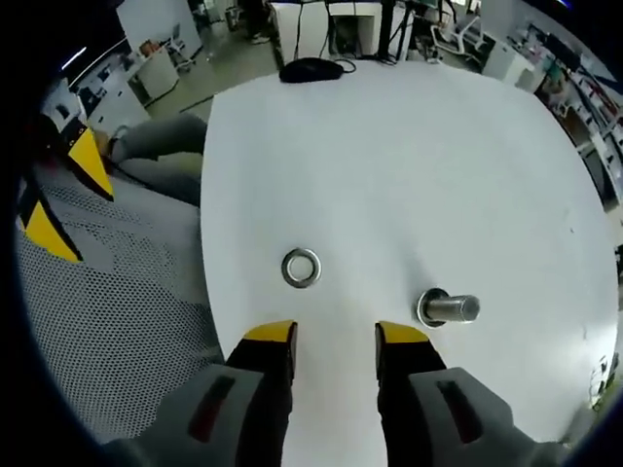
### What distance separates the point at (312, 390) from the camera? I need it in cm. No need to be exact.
15 centimeters

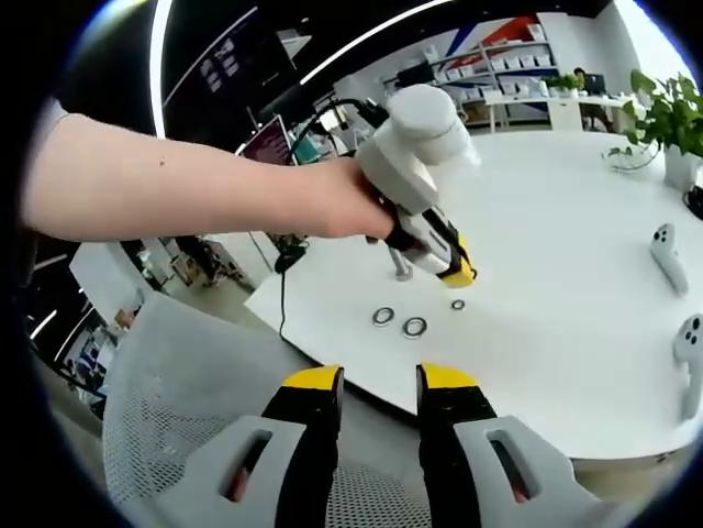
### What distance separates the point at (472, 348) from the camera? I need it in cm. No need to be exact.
25 centimeters

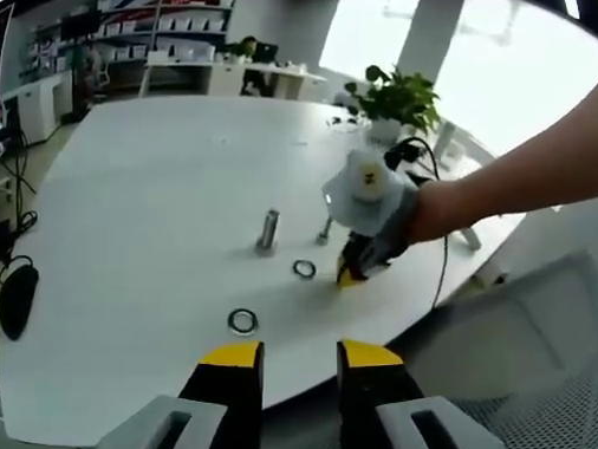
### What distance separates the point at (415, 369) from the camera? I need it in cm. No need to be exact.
27 centimeters

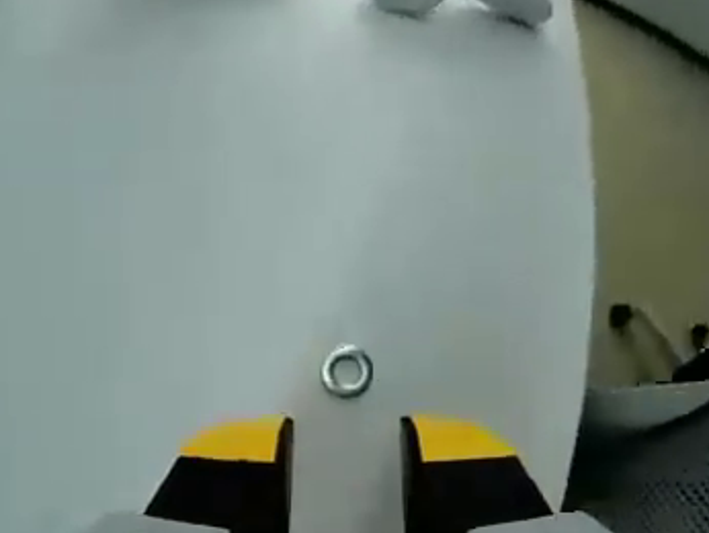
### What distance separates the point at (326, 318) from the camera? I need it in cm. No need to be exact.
17 centimeters

